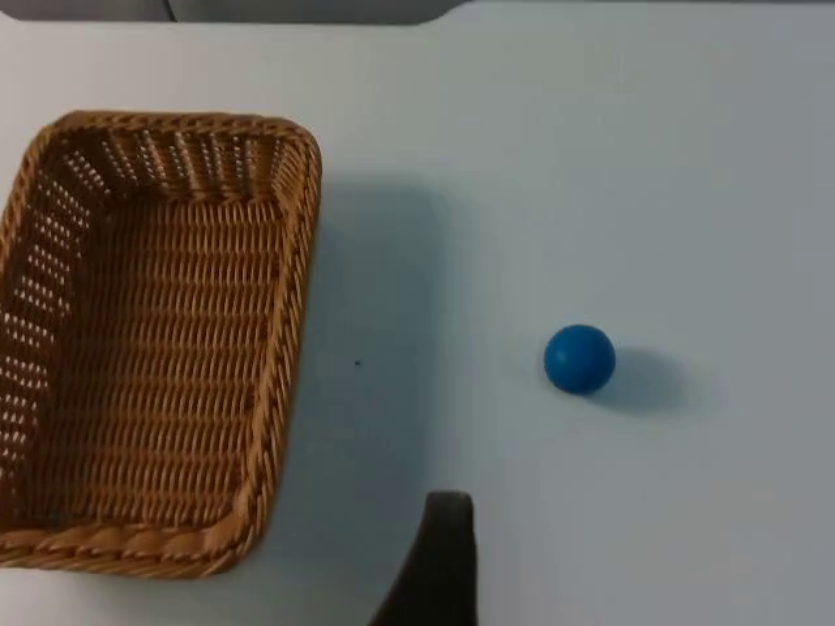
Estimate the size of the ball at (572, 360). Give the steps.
Actual size ≈ 4.4 cm
Endpoints: (543, 360), (616, 360)
Apparent size = 616 − 543 = 73 px
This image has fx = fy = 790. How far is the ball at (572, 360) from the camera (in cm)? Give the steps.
Depth = focal length × actual size / apparent size = 790 × 4.4 / 73 = 47.6 cm
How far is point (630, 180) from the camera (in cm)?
57.6
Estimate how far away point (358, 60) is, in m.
0.65
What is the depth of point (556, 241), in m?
0.56
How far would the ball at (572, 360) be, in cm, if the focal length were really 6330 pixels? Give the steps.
Depth = focal length × actual size / apparent size = 6330 × 4.4 / 73 = 381.5 cm
